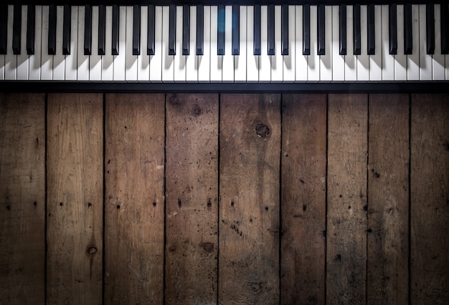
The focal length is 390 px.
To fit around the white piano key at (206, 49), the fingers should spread 25 mm.
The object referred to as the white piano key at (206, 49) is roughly 146 mm long.
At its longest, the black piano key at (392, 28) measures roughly 95 mm.
